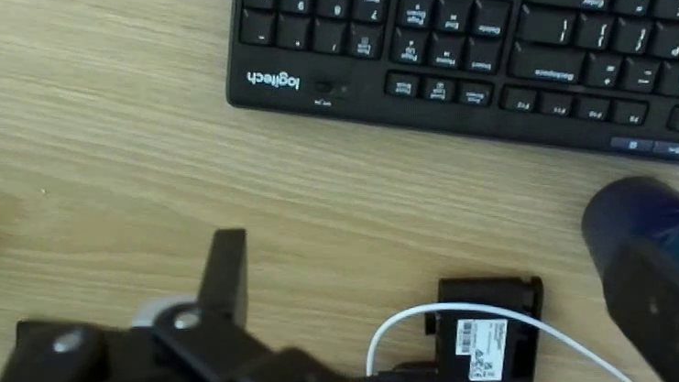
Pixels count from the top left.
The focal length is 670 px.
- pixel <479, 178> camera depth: 40.3 cm
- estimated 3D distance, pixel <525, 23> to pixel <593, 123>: 6.8 cm
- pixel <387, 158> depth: 40.1 cm
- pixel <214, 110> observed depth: 39.3 cm
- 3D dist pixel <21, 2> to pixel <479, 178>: 28.4 cm
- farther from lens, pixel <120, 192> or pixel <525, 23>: pixel <120, 192>
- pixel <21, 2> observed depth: 37.2 cm
